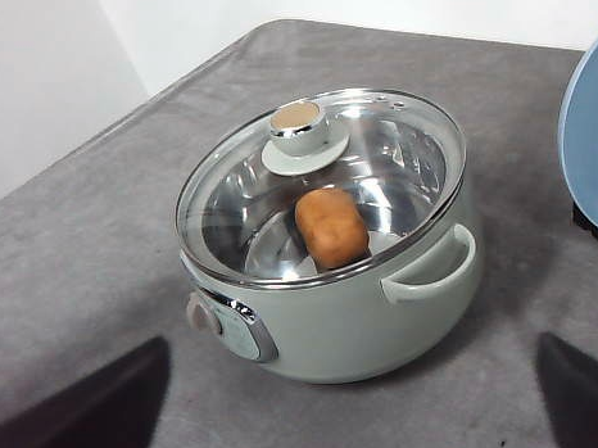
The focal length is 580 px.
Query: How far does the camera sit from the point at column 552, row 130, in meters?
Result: The point at column 552, row 130 sits about 0.640 m away.
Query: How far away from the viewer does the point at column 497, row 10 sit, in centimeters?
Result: It's 80.4 cm away.
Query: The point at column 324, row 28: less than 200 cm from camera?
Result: Yes
